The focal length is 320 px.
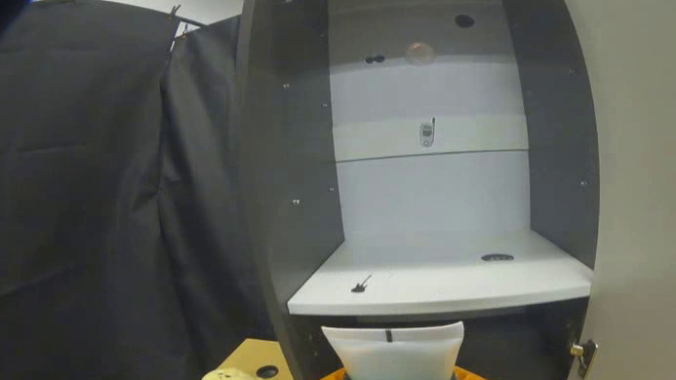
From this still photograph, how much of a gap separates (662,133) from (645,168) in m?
0.04

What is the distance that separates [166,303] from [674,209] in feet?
3.47

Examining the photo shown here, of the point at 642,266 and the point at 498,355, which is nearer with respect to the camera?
the point at 642,266

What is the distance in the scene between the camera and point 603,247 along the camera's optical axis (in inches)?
8.54

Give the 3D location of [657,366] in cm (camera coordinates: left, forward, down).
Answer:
(-22.9, 10.5, 14.2)

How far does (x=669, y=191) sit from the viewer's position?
0.13 meters

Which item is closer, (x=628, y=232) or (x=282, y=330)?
(x=628, y=232)

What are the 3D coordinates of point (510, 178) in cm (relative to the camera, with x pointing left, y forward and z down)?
(-28.7, 48.4, -3.0)

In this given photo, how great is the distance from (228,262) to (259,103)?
68.3 centimetres

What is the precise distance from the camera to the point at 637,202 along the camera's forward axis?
16.9 centimetres

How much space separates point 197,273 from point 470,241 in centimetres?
77.7

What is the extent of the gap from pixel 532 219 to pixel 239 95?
0.49 m

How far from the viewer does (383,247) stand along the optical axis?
0.47 meters

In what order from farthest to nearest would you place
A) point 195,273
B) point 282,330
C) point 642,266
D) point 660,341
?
point 195,273, point 282,330, point 642,266, point 660,341

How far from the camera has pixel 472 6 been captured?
1.608 ft

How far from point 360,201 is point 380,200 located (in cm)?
3.6

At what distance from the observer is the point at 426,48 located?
20.33 inches

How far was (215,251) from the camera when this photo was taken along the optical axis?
2.840 feet

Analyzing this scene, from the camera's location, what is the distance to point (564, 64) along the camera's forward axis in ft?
0.95

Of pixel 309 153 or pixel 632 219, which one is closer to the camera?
pixel 632 219

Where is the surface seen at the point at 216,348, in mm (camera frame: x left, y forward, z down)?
(411, 833, 533)

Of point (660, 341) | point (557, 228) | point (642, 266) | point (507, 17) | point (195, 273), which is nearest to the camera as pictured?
point (660, 341)

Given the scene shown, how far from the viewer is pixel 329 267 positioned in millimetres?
410
